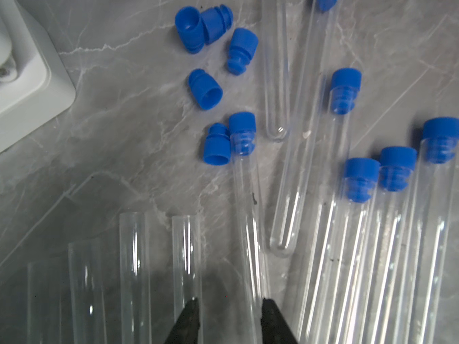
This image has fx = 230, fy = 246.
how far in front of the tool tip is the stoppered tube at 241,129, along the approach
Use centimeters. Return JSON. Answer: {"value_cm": 6.1}
